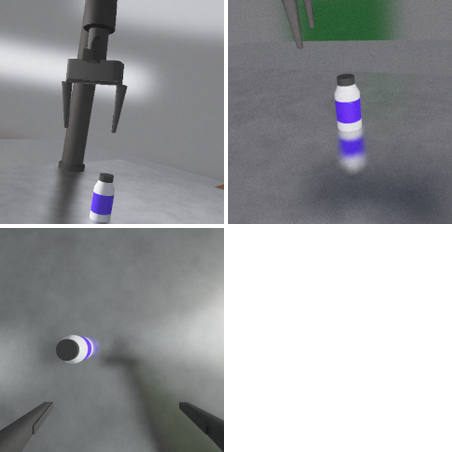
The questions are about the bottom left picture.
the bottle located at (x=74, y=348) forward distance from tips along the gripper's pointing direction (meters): 0.087
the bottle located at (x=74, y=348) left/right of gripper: left
